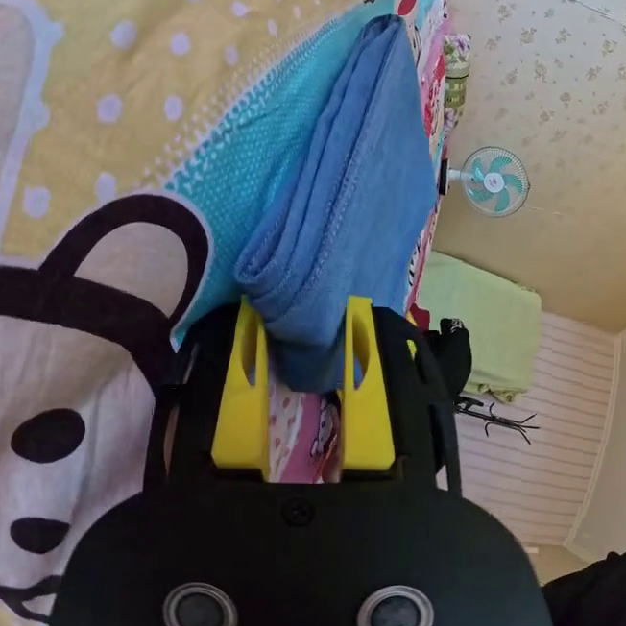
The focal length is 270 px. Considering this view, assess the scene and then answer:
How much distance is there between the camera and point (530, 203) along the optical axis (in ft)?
4.11

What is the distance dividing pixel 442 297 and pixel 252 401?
217.9cm

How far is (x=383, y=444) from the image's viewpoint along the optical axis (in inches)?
2.63

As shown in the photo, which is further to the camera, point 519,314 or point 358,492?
point 519,314

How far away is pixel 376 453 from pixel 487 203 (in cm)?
144.5

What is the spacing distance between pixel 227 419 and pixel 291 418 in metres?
0.15

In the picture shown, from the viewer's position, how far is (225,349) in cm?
8.9

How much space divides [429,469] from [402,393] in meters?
0.03

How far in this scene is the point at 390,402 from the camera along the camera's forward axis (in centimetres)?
7.6

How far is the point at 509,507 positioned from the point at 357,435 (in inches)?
121.30

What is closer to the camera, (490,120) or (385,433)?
(385,433)

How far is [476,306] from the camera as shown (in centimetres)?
193.0

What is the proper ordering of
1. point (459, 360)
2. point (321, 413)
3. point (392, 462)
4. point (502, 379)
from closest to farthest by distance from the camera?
point (392, 462) → point (321, 413) → point (459, 360) → point (502, 379)

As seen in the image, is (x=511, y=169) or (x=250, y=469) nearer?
(x=250, y=469)

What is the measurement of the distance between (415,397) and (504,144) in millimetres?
1607

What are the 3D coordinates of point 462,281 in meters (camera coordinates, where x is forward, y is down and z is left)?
(1.992, -0.245, -1.213)

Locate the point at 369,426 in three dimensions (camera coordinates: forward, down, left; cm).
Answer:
(7.1, 3.2, -1.6)

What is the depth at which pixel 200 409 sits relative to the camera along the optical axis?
0.07 m

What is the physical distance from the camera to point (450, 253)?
2081 mm

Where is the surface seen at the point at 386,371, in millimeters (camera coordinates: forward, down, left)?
(85, 19, -24)

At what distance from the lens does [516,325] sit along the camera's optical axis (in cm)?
186.2

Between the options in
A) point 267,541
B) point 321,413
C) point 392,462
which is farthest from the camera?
point 321,413

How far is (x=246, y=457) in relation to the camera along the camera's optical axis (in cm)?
6.3
